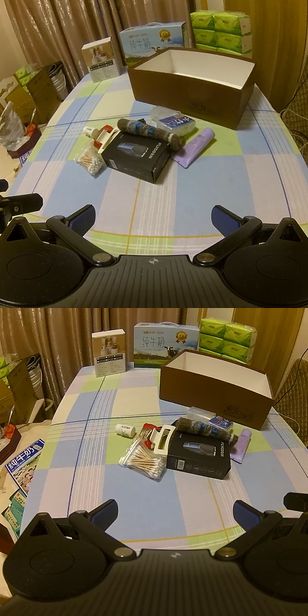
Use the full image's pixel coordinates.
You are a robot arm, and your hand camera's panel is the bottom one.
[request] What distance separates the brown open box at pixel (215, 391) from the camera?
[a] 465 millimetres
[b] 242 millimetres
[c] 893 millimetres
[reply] a
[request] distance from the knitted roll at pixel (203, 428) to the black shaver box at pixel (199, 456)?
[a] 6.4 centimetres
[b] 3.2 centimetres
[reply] a
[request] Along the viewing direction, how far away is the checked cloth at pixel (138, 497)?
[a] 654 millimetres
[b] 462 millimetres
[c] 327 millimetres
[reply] c
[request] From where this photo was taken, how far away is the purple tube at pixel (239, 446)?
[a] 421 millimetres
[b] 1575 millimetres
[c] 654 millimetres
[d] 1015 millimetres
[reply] a
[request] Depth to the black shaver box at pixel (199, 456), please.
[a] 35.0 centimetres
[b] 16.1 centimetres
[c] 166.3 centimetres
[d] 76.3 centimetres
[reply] a
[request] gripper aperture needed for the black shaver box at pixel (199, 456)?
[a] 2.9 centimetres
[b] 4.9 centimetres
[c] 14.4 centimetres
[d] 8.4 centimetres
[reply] d
